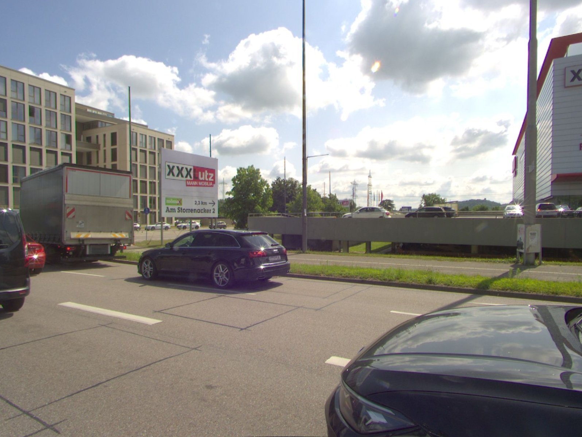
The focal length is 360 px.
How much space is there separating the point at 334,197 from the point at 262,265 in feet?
176

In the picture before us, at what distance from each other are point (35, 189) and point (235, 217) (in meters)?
24.3

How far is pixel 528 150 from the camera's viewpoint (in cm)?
1159

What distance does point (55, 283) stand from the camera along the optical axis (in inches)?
378

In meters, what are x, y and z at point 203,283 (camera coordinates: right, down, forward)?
(-2.38, 1.71, 9.65)

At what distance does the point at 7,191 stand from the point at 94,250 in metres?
61.4

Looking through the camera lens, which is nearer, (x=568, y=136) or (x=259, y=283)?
(x=259, y=283)

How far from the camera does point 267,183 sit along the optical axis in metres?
39.1

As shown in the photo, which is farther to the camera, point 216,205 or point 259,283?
point 216,205

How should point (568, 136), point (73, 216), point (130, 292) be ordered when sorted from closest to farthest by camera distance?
1. point (130, 292)
2. point (73, 216)
3. point (568, 136)

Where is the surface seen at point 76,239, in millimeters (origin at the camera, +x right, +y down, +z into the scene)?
(-7941, 737, 13077)

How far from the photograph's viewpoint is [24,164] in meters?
62.1

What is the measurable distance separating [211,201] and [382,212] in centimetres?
1313

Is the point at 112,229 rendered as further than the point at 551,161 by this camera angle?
No

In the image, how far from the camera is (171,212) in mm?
23120

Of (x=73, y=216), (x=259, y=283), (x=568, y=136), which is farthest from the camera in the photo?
(x=568, y=136)

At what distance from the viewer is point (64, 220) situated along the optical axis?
42.0 feet

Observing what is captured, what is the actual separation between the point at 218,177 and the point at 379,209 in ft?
41.7

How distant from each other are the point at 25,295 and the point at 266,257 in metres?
4.79

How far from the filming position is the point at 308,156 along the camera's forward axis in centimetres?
1648

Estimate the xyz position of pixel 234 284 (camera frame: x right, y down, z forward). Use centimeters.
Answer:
(-141, 156, 875)

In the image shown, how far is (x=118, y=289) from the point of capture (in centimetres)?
879

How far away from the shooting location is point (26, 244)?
6.14 metres
